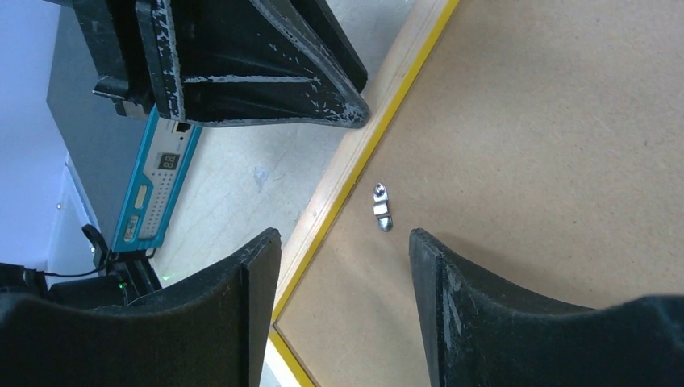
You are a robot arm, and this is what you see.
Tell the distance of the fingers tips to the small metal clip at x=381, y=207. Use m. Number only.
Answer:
0.031
